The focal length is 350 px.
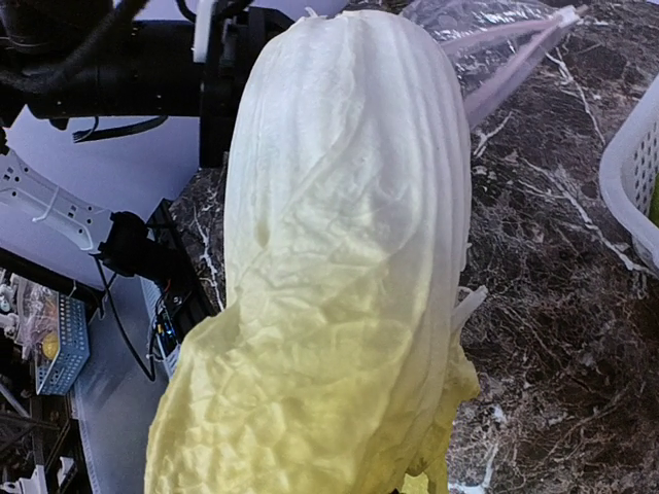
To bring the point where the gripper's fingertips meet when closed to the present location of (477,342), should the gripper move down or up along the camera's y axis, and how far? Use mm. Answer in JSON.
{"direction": "down", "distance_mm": 24}

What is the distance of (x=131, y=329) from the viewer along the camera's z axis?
582 mm

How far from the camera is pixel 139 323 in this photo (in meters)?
0.569

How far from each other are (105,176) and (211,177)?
0.783ft

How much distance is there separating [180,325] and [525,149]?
0.501 metres

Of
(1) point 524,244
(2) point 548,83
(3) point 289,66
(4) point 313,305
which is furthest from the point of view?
(2) point 548,83

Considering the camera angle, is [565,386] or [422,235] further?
[565,386]

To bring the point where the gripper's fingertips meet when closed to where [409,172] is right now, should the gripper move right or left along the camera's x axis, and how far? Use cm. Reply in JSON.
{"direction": "right", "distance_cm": 1.9}

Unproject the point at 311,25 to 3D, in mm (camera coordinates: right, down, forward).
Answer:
(-3, -67, 91)

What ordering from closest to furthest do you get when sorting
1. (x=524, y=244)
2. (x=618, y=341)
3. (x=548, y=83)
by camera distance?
(x=618, y=341)
(x=524, y=244)
(x=548, y=83)

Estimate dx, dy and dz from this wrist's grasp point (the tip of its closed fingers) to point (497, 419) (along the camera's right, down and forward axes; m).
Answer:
(0.136, 0.079, 0.131)

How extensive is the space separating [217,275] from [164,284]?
0.126 metres

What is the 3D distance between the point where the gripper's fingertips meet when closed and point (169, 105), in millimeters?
162

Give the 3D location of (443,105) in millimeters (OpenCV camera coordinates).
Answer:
(33, -38, 85)

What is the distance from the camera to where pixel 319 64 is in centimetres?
8.2

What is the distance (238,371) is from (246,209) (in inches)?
1.57

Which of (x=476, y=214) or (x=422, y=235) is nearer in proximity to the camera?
(x=422, y=235)

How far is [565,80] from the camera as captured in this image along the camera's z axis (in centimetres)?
28.9

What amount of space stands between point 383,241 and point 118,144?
2.294ft

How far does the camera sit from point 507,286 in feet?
0.863

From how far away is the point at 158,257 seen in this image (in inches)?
20.38

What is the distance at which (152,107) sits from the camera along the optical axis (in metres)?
0.160

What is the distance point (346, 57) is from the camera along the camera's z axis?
80 millimetres

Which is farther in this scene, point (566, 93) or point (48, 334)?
point (48, 334)

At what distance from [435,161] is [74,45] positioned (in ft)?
0.539

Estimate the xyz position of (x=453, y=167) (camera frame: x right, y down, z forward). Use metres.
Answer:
(0.033, -0.020, 0.081)

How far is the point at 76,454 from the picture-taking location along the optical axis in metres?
0.558
